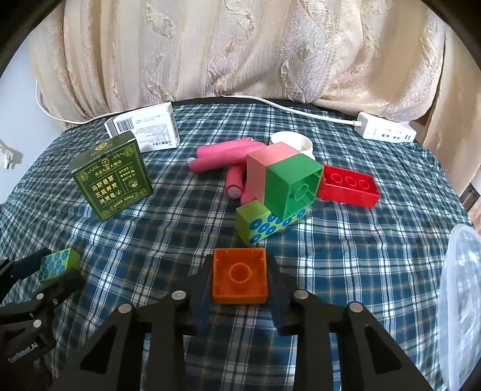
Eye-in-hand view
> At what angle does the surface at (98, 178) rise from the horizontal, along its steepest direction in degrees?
89
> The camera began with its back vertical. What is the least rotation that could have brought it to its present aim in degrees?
46
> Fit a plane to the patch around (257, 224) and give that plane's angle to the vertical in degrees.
6
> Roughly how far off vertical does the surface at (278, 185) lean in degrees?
1
